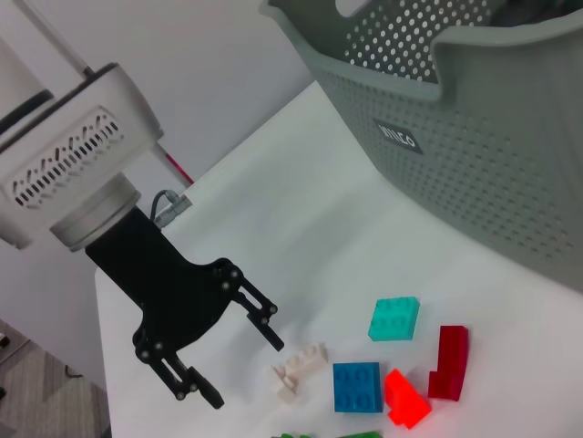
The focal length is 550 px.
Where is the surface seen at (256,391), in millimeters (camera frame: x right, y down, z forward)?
(-32, 133, 435)

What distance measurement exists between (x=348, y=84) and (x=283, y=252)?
0.704 feet

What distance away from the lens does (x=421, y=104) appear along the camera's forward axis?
29.9 centimetres

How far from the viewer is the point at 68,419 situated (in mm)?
1995

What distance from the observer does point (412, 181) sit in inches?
16.48

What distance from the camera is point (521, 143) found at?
249 mm

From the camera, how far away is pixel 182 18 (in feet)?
2.399

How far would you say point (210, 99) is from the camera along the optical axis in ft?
2.588

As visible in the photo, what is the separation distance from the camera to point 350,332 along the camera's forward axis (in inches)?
16.51

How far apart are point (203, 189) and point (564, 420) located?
0.575 metres

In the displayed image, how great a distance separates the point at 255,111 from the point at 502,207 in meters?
0.557

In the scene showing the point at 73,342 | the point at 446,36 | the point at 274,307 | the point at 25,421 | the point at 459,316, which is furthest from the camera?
the point at 25,421

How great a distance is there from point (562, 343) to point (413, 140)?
0.483 ft

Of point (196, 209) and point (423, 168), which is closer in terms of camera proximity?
point (423, 168)

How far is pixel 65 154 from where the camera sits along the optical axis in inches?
11.90

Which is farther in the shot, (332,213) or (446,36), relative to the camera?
(332,213)

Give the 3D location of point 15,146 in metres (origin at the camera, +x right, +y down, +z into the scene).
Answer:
(-0.148, -0.040, 0.293)

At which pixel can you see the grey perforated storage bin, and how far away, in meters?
[473, 156], 0.296 meters
